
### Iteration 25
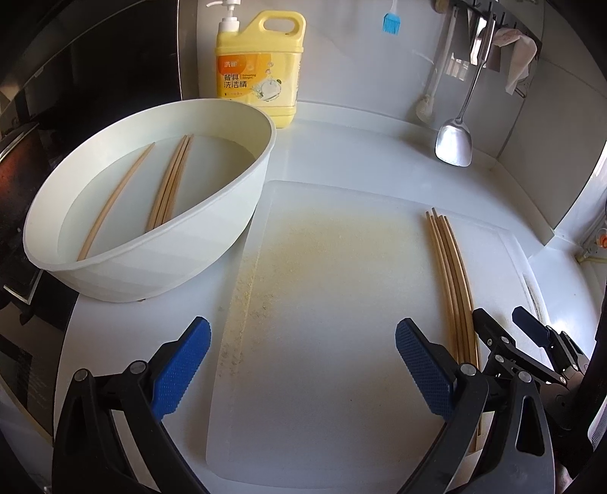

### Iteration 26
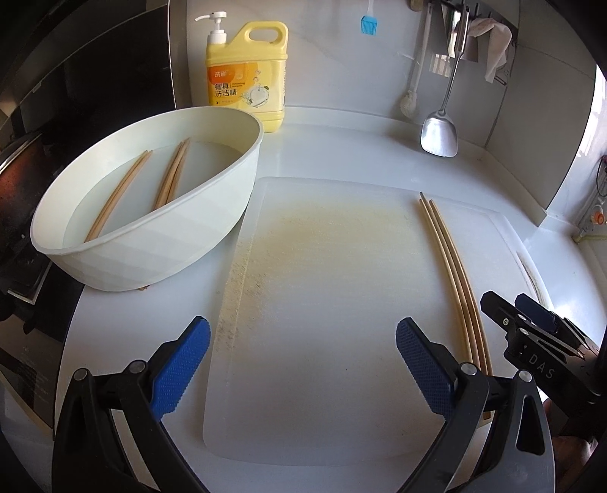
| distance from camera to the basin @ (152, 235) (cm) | 12.3 |
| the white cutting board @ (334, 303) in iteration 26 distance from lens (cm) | 16.2 |
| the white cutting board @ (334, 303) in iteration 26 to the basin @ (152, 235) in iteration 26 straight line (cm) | 13.2 |
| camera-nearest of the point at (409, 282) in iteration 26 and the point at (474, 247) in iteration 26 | point at (409, 282) in iteration 26 |
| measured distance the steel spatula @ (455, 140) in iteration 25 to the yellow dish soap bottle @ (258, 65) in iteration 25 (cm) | 37.7 |
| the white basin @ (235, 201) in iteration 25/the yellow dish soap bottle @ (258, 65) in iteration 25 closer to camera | white basin |
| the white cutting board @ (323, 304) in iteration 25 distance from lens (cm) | 16.4 |
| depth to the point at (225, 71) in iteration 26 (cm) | 27.4 |
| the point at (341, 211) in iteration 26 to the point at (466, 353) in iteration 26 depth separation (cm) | 9.3 |
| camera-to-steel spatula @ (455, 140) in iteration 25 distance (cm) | 34.0 |
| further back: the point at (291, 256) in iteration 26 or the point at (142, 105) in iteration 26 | point at (142, 105) in iteration 26 |
